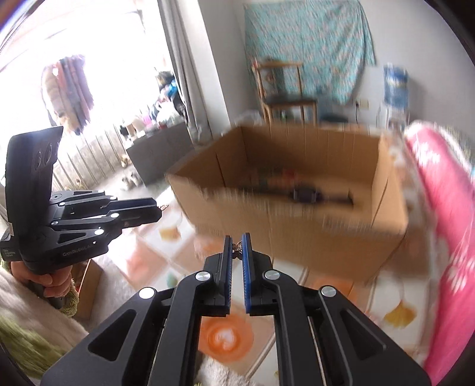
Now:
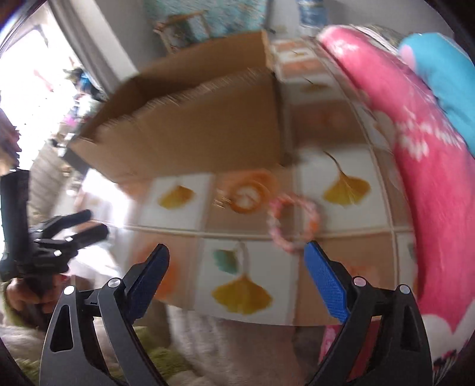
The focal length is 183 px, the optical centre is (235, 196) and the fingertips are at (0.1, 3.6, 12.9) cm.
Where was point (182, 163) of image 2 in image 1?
[287, 254]
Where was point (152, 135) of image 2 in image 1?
[276, 228]
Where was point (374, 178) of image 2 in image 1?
[420, 308]
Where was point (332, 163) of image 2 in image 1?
[398, 290]
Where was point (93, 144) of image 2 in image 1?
[203, 197]
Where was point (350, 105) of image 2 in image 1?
[425, 234]
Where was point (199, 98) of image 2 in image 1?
[344, 230]
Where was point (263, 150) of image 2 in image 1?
[359, 272]
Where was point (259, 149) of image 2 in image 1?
[357, 270]
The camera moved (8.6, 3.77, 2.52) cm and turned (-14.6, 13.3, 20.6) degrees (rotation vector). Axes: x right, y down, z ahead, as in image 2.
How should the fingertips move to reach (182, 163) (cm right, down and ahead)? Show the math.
In image 1: (287, 254)
Lens distortion: too large to triangulate
Depth ≈ 20.7 cm
Right of the camera ≈ -6.3 cm
Down from the camera ≈ -3.9 cm
Offset = (right, down, depth) − fingertips = (-6.3, -3.9, 20.7) − (0.1, 3.6, 12.9) = (-6.4, -7.5, 7.8) cm
Would the fingertips close on that exact spot? no
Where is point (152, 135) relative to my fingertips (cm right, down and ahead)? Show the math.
In image 1: (276, 228)
Lens distortion: too large to triangulate
Depth ≈ 16.5 cm
Right of the camera ≈ -8.4 cm
Down from the camera ≈ -6.2 cm
Offset = (right, down, depth) − fingertips = (-8.4, -6.2, 16.5) − (0.1, 3.6, 12.9) = (-8.5, -9.8, 3.6) cm
Would the fingertips close on that exact spot? no
